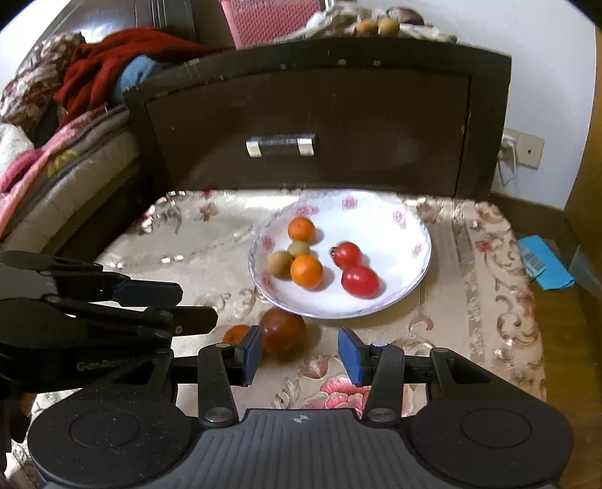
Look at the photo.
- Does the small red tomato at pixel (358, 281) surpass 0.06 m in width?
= no
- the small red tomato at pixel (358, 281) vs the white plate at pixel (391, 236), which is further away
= white plate
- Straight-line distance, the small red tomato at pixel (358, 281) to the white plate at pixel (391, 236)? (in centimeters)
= 8.7
